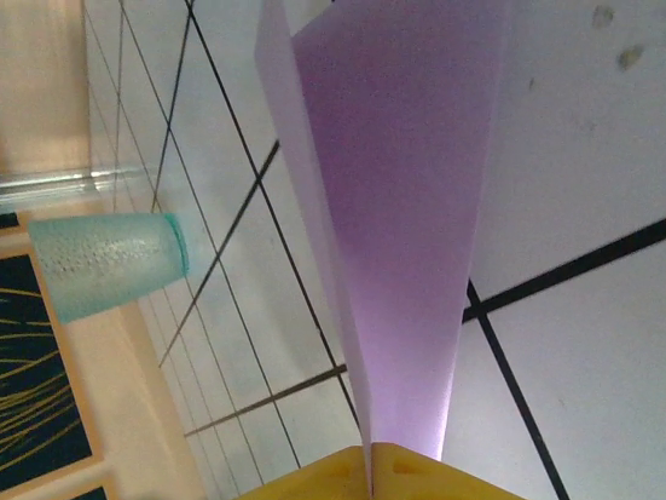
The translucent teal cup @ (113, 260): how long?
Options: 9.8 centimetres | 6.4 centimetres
9.8 centimetres
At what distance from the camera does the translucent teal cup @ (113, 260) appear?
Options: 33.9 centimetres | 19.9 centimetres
33.9 centimetres
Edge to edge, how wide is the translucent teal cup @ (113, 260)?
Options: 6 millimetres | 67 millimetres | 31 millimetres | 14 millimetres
67 millimetres
